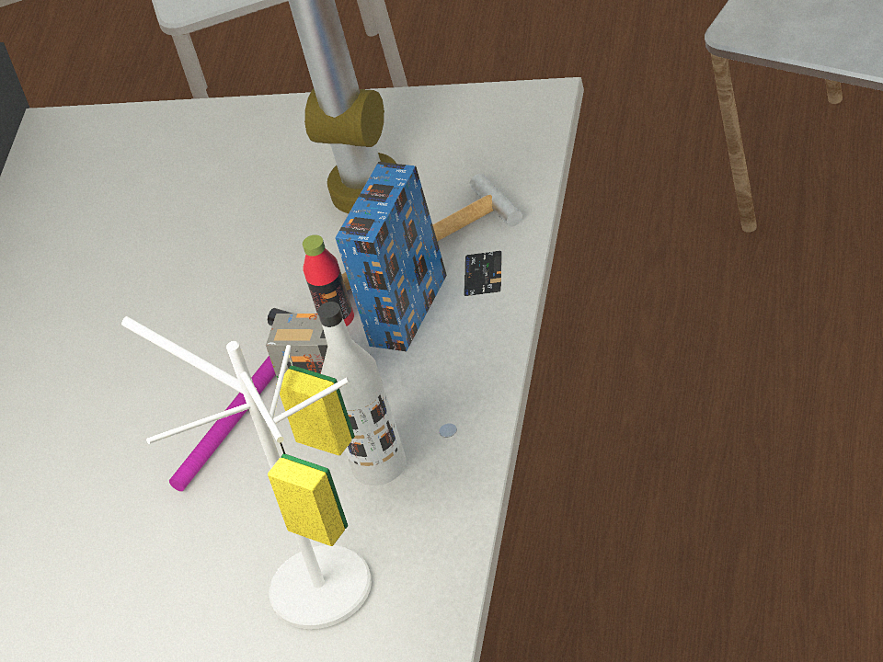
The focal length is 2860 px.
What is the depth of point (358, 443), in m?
3.828
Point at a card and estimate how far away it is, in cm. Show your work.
Position in the image: (483, 273)
Endpoints: (464, 273), (500, 273)
Apparent size = 500 - 464 = 36 px
True size ~ 5.3 cm
Distance = focal length * true size / apparent size = 2860 * 5.3 / 36 = 421.1 cm
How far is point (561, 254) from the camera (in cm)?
541.1
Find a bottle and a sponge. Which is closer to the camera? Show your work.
Bottle: pixel (325, 277), depth ~ 404.7 cm
Sponge: pixel (307, 499), depth ~ 336.5 cm
Compare the depths: 336.5 < 404.7
Closer: sponge
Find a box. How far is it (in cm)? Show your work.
Position in the image: (391, 256)
Endpoints: (368, 178), (413, 336)
Apparent size = sqrt((413 - 368)**2 + (336 - 178)**2) = 164 px
True size ~ 24.0 cm
Distance = focal length * true size / apparent size = 2860 * 24.0 / 164 = 418.5 cm
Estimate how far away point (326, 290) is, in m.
4.064
